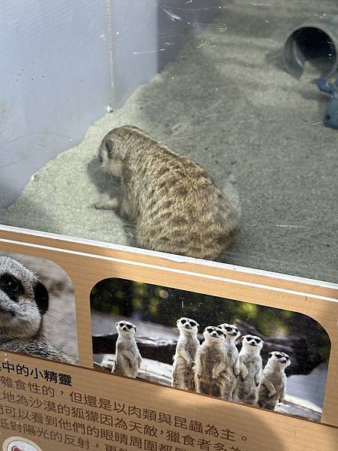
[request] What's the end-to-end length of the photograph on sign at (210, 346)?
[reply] 21.0 cm
